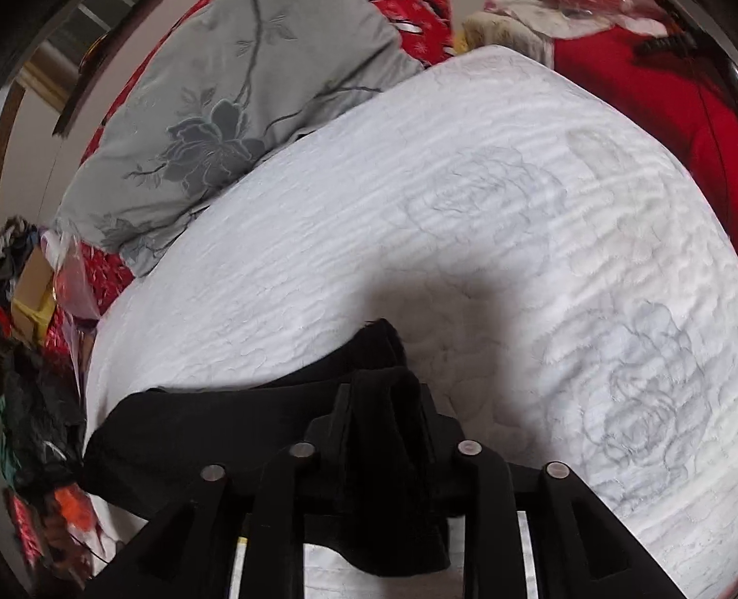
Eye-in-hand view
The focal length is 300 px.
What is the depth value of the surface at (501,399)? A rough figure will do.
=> approx. 119 millimeters
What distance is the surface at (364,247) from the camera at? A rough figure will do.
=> approx. 195 millimeters
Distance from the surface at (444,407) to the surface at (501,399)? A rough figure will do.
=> approx. 28 millimeters
